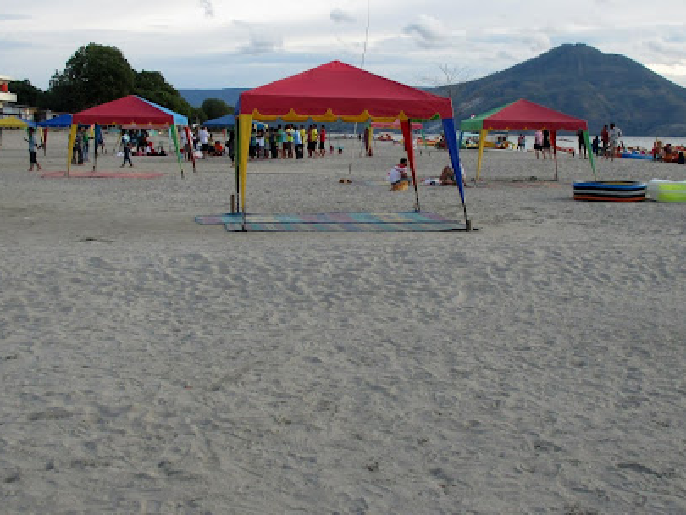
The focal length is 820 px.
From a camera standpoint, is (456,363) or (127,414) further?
(456,363)

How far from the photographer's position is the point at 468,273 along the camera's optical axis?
310 inches

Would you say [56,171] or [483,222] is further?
[56,171]

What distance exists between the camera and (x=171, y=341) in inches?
227

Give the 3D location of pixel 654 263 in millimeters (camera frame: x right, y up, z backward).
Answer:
(3215, -61, -8421)

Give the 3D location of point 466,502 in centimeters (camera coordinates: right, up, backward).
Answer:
(51, -102, -341)

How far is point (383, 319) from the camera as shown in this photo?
641 cm

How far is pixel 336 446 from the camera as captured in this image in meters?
3.99

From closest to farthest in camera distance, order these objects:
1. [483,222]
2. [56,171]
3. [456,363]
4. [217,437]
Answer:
1. [217,437]
2. [456,363]
3. [483,222]
4. [56,171]

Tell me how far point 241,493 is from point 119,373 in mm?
1847

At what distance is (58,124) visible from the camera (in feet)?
108

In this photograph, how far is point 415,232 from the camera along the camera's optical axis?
35.9 feet

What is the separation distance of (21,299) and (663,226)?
30.0ft

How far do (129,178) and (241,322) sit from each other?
53.4 ft

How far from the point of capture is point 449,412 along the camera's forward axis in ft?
14.6

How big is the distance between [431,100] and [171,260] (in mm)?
4315

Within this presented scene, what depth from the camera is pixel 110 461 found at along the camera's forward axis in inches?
149

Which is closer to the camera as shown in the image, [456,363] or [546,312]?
[456,363]

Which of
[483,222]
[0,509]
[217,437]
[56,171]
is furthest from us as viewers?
[56,171]

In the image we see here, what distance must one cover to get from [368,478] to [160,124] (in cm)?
1916

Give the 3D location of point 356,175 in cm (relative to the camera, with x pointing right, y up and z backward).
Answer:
(39, 237, -2368)

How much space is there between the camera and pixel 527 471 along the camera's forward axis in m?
3.70

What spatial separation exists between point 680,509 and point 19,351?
412 cm
